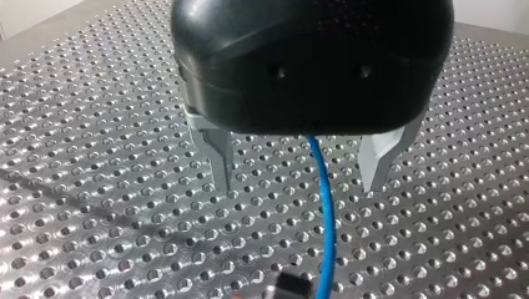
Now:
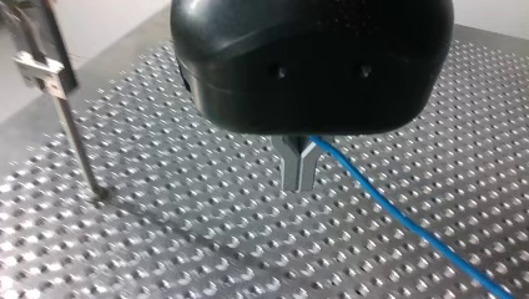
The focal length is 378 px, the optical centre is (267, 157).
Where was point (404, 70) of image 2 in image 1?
on the gripper
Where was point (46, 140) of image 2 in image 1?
out of view
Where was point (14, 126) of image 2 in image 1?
out of view
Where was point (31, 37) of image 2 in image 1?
out of view
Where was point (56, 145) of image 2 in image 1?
out of view
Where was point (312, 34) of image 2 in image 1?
on the gripper
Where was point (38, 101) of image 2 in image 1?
out of view
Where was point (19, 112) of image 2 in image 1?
out of view
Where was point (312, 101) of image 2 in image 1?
on the gripper
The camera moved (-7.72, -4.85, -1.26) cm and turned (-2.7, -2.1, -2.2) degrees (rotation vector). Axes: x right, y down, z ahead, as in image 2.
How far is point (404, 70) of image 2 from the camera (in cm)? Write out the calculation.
In image 1: it moves with the camera, so can't triangulate
Depth ≈ 8.2 cm
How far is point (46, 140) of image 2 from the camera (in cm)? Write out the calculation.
In image 1: out of view, so can't triangulate
Depth ≈ 35.2 cm
